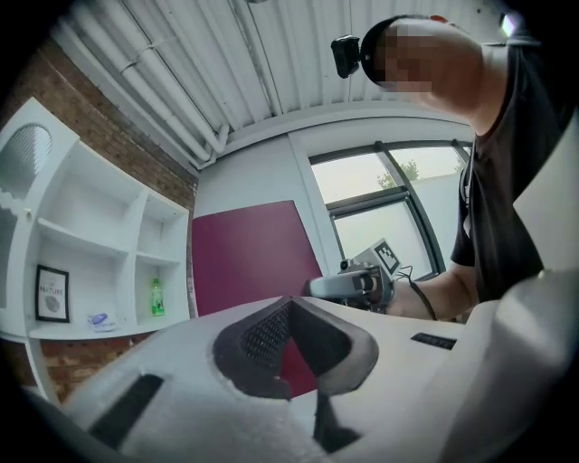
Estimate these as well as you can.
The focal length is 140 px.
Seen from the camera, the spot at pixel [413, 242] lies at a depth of 0.990 metres.
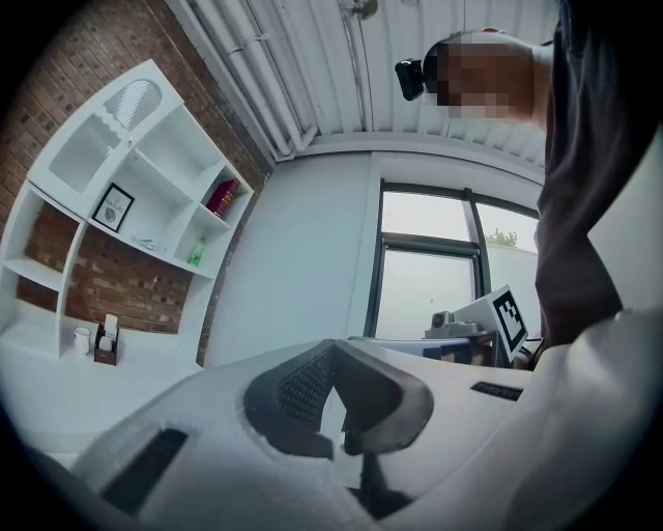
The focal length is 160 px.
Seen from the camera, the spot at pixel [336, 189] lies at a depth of 1.245 metres.
